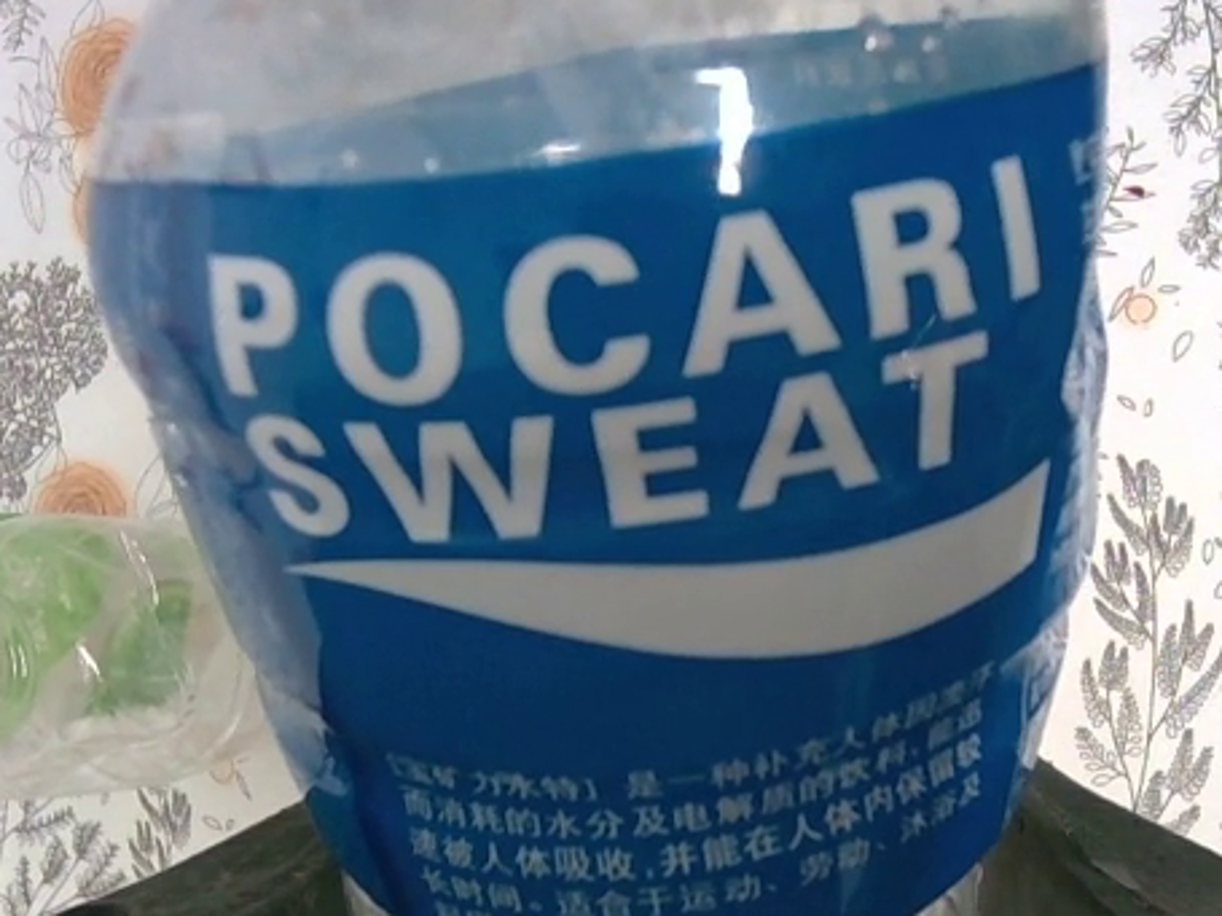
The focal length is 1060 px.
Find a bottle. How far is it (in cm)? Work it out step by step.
Position in the image: (60, 656)
Edges: (61, 517), (61, 793)
Apparent size = 793 - 517 = 276 px
Real size ≈ 6.0 cm
Distance from the camera = focal length × real size / apparent size = 1060 × 6.0 / 276 = 23.0 cm
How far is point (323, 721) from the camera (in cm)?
6.6
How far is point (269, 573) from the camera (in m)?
0.062
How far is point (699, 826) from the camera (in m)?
0.063
